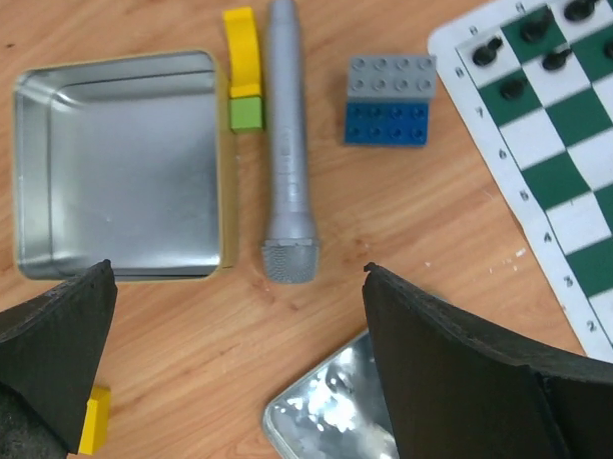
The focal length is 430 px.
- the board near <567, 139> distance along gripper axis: 18.1cm
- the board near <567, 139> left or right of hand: right
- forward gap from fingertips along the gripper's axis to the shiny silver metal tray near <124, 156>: 22.0cm
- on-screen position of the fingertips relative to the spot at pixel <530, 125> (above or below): below
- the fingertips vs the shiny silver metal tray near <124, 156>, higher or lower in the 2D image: lower
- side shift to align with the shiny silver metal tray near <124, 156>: left: 10.9cm
